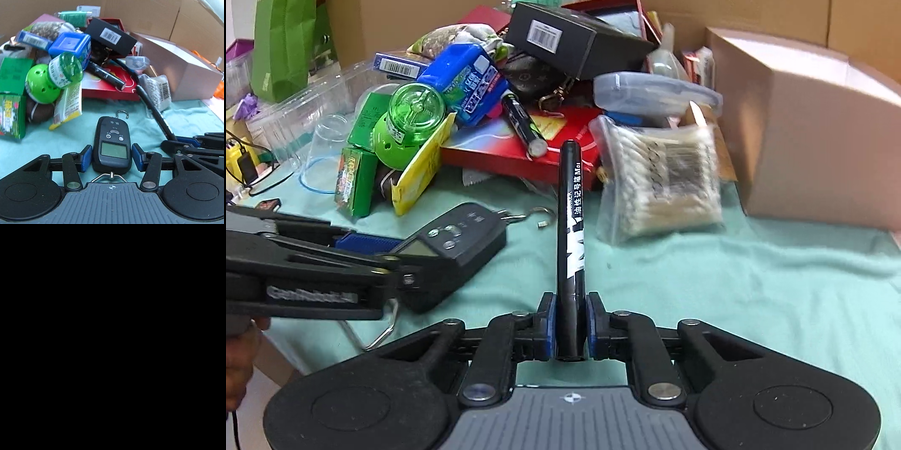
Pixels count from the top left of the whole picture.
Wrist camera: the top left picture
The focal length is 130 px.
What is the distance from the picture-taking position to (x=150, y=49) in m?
0.356

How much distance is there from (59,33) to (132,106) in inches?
8.10

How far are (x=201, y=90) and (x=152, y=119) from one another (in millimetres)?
244

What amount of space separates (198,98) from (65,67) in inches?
16.40

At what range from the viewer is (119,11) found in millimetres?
365

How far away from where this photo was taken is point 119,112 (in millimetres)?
243

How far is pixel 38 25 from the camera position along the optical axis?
0.597 feet

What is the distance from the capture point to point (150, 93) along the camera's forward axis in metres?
0.247

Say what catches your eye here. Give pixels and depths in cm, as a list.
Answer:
- hand scale [112,150]: 14.1 cm
- green ball [40,88]: 15.0 cm
- pink carton [180,68]: 27.0 cm
- black box [111,37]: 22.3 cm
- green jar [65,70]: 13.8 cm
- blue box [71,45]: 17.1 cm

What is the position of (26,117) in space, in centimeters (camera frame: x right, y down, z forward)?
(-13.4, 0.7, 16.9)

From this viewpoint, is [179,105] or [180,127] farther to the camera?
[179,105]

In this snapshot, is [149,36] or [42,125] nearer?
[42,125]

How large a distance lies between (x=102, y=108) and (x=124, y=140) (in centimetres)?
10.1

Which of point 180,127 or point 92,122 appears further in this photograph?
point 180,127

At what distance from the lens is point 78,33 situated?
7.06 inches

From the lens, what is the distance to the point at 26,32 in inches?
5.07

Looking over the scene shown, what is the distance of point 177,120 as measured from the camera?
262 mm

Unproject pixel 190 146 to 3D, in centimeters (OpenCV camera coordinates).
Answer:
(10.6, 4.5, 14.7)
